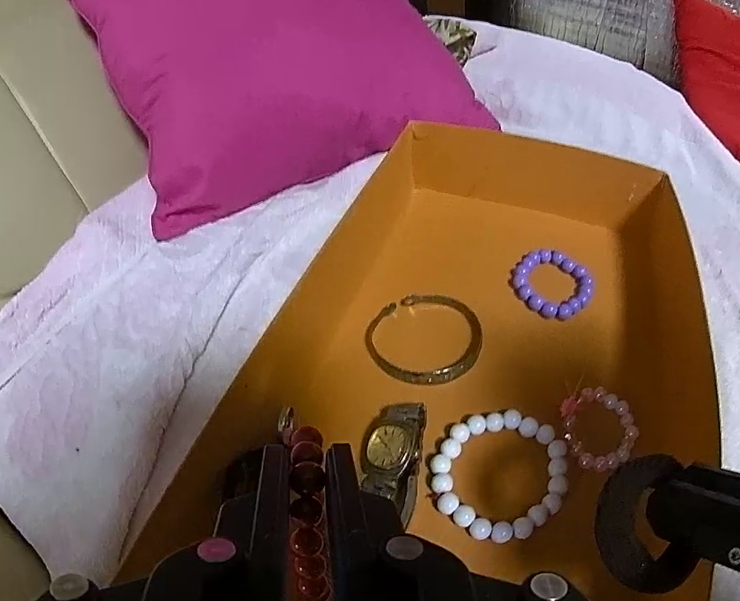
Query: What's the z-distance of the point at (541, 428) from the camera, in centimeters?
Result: 20.9 centimeters
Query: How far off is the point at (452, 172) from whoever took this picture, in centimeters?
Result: 35.4 centimeters
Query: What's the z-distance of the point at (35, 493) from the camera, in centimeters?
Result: 21.3 centimeters
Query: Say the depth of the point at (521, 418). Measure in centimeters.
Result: 21.5 centimeters
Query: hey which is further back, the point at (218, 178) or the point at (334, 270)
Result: the point at (218, 178)
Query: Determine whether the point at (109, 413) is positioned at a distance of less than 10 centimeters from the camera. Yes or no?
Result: no
